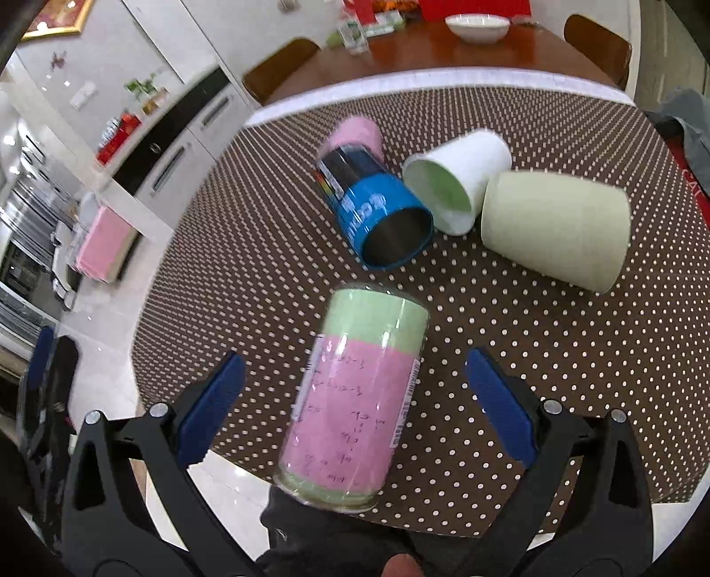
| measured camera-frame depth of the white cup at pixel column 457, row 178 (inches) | 6.9 |
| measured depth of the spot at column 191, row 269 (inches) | 13.5 |
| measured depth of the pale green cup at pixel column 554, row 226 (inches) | 5.5 |
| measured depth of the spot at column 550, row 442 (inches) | 1.9 |
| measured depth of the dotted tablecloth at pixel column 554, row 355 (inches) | 6.2 |
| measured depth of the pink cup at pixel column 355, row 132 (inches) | 10.2 |
